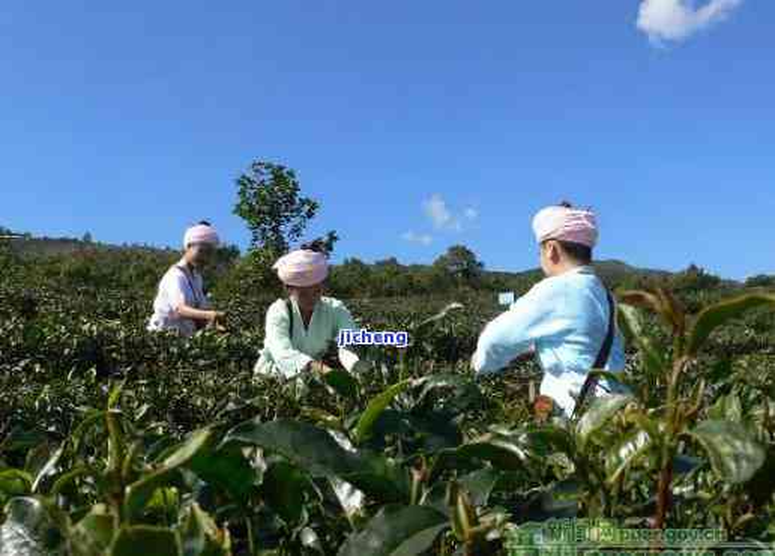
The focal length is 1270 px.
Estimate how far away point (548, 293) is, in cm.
447.1
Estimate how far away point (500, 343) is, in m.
4.512
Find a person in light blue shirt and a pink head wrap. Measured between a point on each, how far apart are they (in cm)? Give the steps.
Person in light blue shirt: pixel (557, 313), depth ~ 447.3 cm
Pink head wrap: pixel (566, 226), depth ~ 457.3 cm
Difference across the image ~ 31.5 cm
Depth difference = 457.3 - 447.3 = 10.0 cm
Total distance = sqrt(difference across the image**2 + depth difference**2) = sqrt(31.5**2 + 10.0**2) = 33.0 cm
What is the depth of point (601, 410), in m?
2.422
